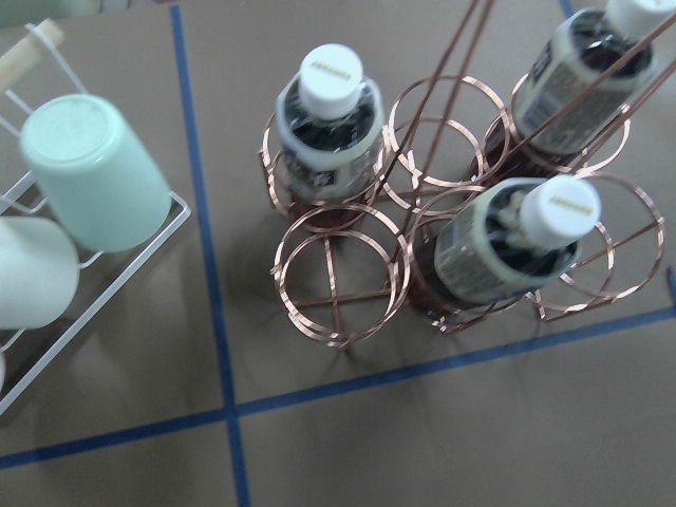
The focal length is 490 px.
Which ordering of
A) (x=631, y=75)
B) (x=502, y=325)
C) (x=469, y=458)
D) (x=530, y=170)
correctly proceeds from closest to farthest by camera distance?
(x=631, y=75) → (x=530, y=170) → (x=469, y=458) → (x=502, y=325)

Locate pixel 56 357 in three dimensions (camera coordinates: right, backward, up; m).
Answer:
(-0.230, -0.401, -0.083)

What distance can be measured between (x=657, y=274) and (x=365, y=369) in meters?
0.28

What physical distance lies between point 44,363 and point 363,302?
10.39 inches

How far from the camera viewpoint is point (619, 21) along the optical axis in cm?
26.1

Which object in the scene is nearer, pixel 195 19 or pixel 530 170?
pixel 530 170

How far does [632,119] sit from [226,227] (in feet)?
1.33

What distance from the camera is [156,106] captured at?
0.47 m

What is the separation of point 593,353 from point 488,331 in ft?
0.30

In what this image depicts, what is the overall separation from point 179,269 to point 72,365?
0.373 feet

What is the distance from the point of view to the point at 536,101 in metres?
0.32

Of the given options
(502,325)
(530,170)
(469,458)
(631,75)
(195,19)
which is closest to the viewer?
(631,75)

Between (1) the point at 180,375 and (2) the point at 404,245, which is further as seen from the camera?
(1) the point at 180,375

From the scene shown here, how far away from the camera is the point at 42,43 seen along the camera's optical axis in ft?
0.92

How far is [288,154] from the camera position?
11.09 inches

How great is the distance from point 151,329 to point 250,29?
12.09 inches

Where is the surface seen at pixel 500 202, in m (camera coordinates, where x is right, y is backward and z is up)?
(0.084, -0.257, 0.028)

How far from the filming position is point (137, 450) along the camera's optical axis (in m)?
0.39

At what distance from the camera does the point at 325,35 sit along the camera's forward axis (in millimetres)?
493

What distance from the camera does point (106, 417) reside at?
15.36 inches

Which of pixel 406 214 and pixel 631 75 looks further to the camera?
pixel 406 214

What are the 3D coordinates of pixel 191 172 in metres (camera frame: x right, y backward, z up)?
(-0.134, -0.449, 0.076)

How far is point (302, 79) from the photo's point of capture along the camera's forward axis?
233 millimetres
